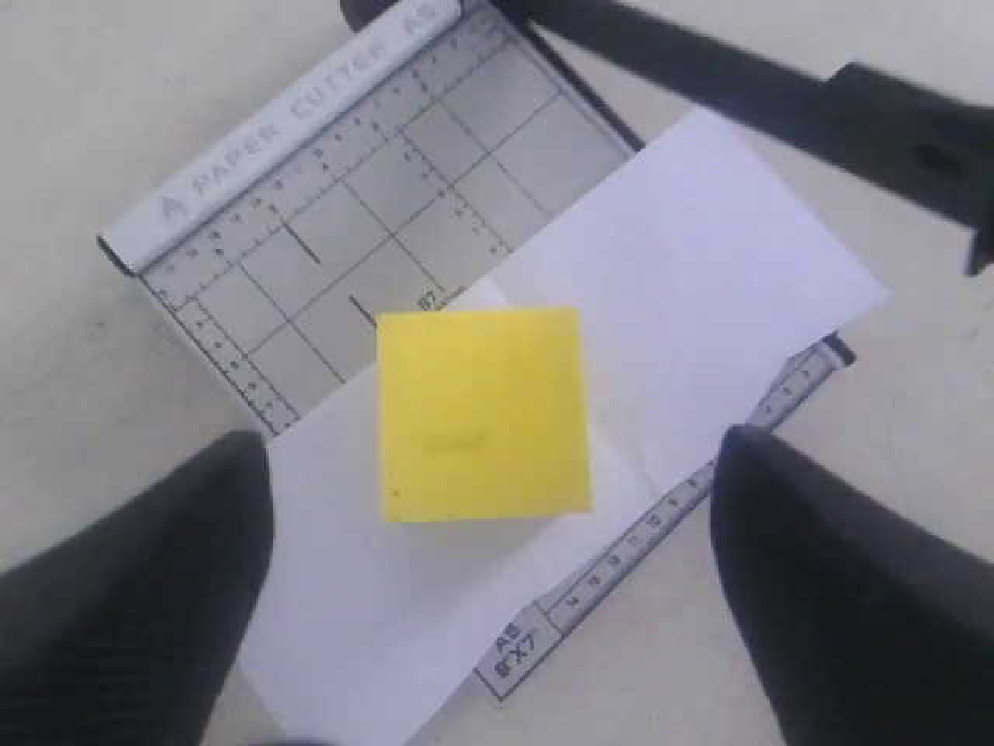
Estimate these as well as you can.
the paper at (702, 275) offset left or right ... right 9cm
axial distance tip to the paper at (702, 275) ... 18cm
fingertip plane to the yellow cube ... 10cm
